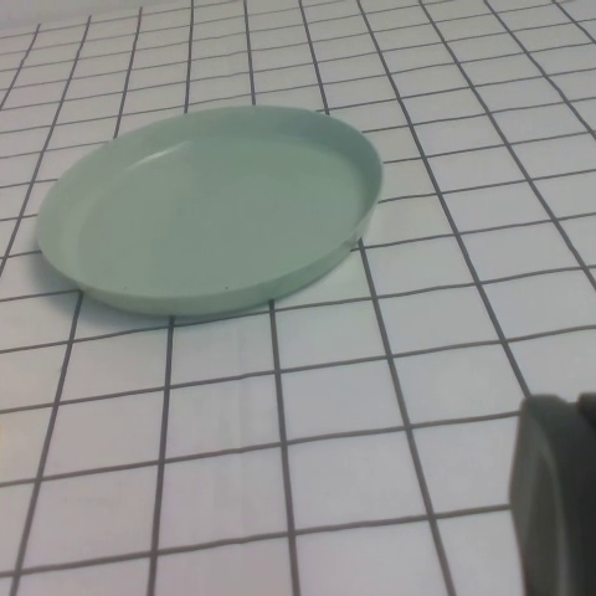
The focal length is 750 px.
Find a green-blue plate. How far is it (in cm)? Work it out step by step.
Position in the image: (205, 211)
Endpoints: (36, 239), (382, 188)
Size in the image = √((382 − 36)² + (239 − 188)²) = 350 px
True size ≈ 18.6 cm
Distance = focal length × true size ÷ size in the image = 750 × 18.6 ÷ 350 = 39.9 cm
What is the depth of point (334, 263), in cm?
38.2
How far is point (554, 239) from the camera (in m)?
0.382
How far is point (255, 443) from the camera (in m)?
0.308
